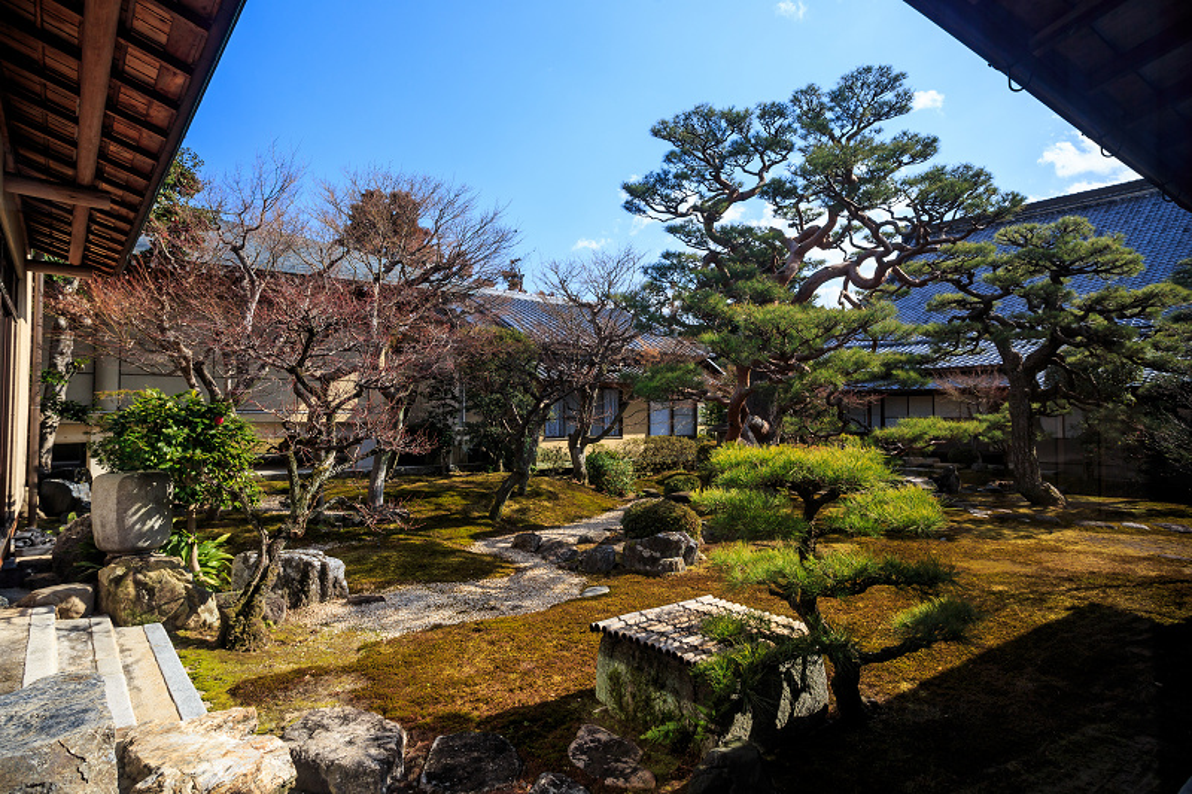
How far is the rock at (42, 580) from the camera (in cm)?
607.4
